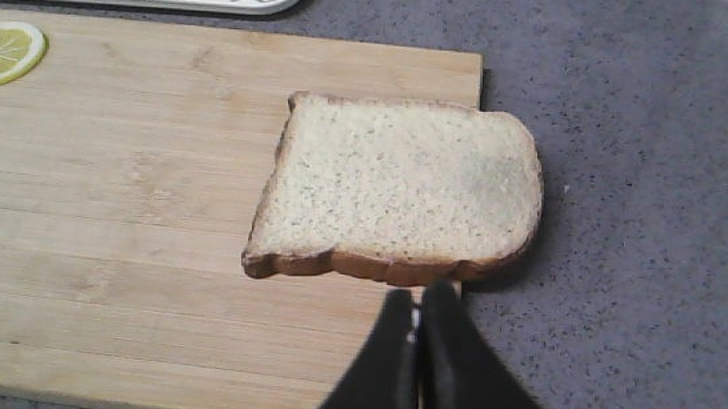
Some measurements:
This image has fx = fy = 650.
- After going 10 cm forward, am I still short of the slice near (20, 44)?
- yes
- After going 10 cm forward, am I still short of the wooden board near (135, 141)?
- yes
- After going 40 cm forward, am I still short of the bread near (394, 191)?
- no
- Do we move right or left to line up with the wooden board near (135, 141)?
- Left!
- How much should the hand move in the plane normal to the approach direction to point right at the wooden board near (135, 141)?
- You'd move 16.0 cm left and 5.0 cm down.
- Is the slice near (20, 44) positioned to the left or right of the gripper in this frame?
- Looks like left.
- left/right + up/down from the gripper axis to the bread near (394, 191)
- The gripper should go 1.5 cm left and 6.0 cm down.
